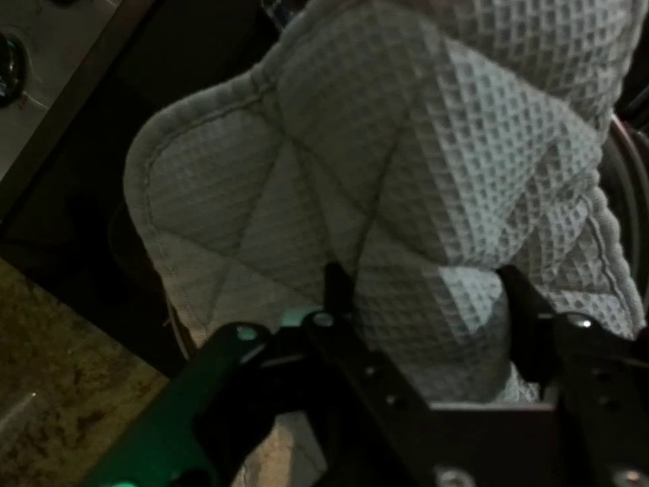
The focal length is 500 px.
The granite counter at (5, 344) vs the surface at (242, 221): is the first one farther from the camera? (Y/N)
Y
The surface at (446, 223) and the surface at (78, 318): which is further from the camera?
It's the surface at (78, 318).
What is the distance between the camera and the cream quilted potholder at (309, 182)?
14.8 cm, roughly.
In this image, is the surface at (493, 393) over 30 cm away from the camera? (Y/N)
N
Compare the depth of the surface at (220, 382) and the surface at (418, 349). Which is farther?
The surface at (418, 349) lies farther out.
Please report the distance between the lens and the surface at (159, 324).
Somewhere near 32.9 cm.
